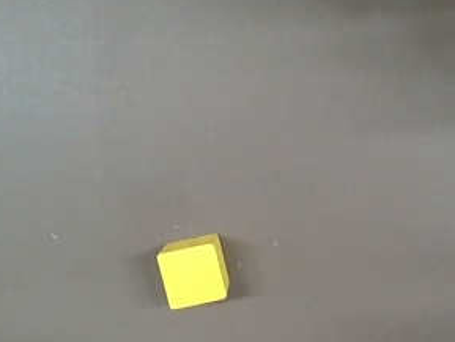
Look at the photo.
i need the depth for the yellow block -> 0.506 m
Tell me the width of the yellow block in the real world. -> 0.054 m
